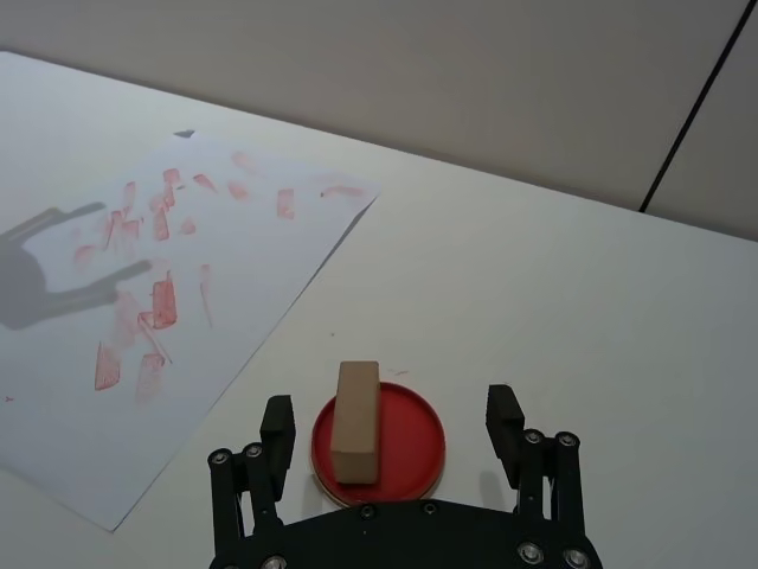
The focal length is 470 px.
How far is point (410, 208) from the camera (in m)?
0.380
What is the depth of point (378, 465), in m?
0.227
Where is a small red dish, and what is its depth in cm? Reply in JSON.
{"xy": [408, 435], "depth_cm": 24.0}
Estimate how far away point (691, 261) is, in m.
0.344
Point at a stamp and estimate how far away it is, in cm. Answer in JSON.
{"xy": [357, 419], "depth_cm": 21.0}
